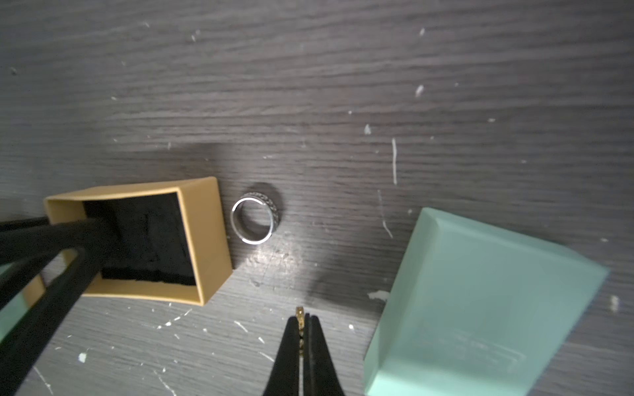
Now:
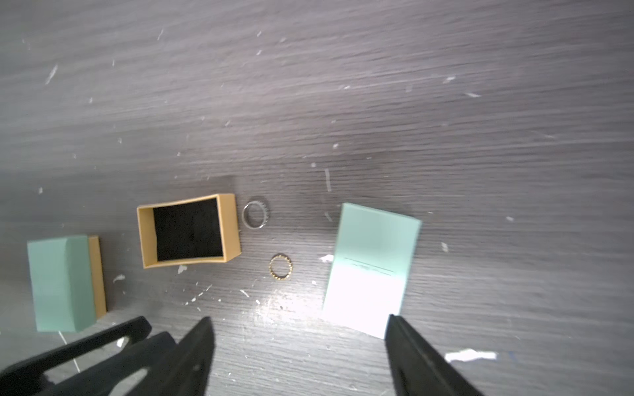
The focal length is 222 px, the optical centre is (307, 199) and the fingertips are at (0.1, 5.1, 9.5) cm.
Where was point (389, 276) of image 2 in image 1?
[511, 363]
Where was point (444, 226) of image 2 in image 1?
[624, 268]
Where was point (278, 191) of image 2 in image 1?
[296, 177]
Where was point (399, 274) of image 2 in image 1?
[534, 361]
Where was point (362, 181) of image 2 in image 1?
[467, 169]
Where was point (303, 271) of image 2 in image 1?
[334, 309]
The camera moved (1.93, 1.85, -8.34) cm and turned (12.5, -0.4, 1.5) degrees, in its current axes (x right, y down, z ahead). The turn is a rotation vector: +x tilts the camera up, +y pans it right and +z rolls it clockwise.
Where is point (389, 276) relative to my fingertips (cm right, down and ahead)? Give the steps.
In image 1: (511, 363)
Lens distortion: small
With the camera's turn undone = (511, 363) rotated by (-12.5, 0.4, -1.5) degrees = (566, 448)
Disparity in x = 566 - 389 = 177 px
Pixels from centre = 566 - 307 = 259 px
Depth = (focal length * move right - pixels from centre * move ahead) / disparity = (222 * 1.93 - 259 * (-8.34)) / 177 = (428.46 - (-2160.06)) / 177 = 2588.52 / 177 = 14.6 cm
Right of the camera ~ 5.5 cm
Down from the camera ~ 4.7 cm
From the fingertips = (right, down, depth) - fingertips = (5.5, 4.7, 14.6) - (0.1, 5.1, 9.5) = (5.4, -0.4, 5.1) cm
If I closed now, would that point be between the fingertips? no
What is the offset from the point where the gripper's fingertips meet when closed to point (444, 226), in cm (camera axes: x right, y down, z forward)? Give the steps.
In image 1: (624, 268)
Lens distortion: small
With the camera's turn undone = (624, 268) rotated by (-12.5, 0.4, -1.5) degrees = (662, 317)
Disparity in x = 662 - 444 = 218 px
Pixels from centre = 662 - 307 = 355 px
Depth = (focal length * move right - pixels from centre * move ahead) / disparity = (222 * 1.93 - 355 * (-8.34)) / 218 = (428.46 - (-2960.7)) / 218 = 3389.16 / 218 = 15.5 cm
Right of the camera = (x - centre x) * depth / focal length = (444 - 307) * 15.5 / 222 = 9.6 cm
Down from the camera = (y - centre y) * depth / focal length = (226 - 199) * 15.5 / 222 = 1.9 cm
From the fingertips = (right, down, depth) - fingertips = (9.6, 1.9, 15.5) - (0.1, 5.1, 9.5) = (9.5, -3.2, 6.0) cm
If I closed now, would that point be between the fingertips? no
